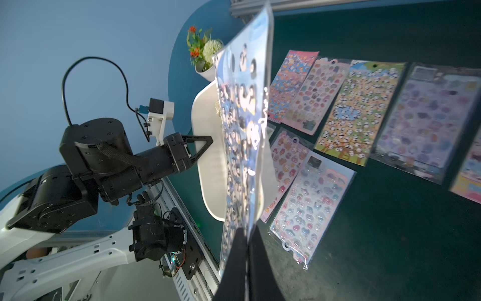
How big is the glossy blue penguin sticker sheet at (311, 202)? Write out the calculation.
Real size ~ 19.8 cm
Endpoints: (287, 250), (332, 161)
Apparent size = sqrt((332 - 287)**2 + (250 - 161)**2) = 100 px
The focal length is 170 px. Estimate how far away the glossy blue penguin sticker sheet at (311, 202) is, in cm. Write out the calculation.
Distance from the camera = focal length * real size / apparent size = 170 * 19.8 / 100 = 33.7 cm
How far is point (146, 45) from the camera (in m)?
0.552
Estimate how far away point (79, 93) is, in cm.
49.2
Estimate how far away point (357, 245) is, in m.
0.290
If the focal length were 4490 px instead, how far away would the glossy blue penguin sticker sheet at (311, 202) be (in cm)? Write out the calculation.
Distance from the camera = focal length * real size / apparent size = 4490 * 19.8 / 100 = 889.0 cm
